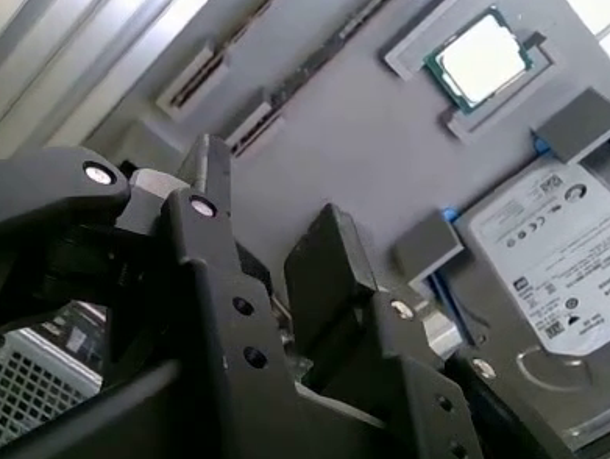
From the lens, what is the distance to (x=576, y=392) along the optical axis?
0.237 meters

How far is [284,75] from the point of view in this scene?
296mm

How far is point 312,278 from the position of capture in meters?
0.144

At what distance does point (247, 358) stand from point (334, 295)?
0.053 metres

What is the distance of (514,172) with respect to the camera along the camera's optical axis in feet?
1.100

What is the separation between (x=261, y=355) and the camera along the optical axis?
0.081m

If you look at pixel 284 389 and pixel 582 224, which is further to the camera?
pixel 582 224

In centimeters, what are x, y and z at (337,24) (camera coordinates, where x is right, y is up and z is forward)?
(1.5, 9.5, 28.7)

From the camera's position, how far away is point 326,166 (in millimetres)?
324

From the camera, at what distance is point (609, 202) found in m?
0.277

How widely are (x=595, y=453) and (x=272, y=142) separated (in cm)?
19.2

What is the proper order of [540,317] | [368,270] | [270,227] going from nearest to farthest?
[368,270], [540,317], [270,227]

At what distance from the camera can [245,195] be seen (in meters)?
0.329

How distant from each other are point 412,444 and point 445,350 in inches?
13.05

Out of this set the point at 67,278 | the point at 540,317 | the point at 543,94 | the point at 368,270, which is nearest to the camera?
the point at 67,278

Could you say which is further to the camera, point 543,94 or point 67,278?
point 543,94

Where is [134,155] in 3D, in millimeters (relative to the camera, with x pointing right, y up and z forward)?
(-78, 34, 277)

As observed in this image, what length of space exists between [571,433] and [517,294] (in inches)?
2.66

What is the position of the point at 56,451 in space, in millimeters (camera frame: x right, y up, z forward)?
(-25, -23, 61)

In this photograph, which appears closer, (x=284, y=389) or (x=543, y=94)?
(x=284, y=389)

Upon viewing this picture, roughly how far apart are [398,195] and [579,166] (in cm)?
8.7

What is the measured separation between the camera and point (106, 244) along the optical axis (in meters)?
0.101

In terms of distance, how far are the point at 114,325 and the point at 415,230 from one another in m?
0.257
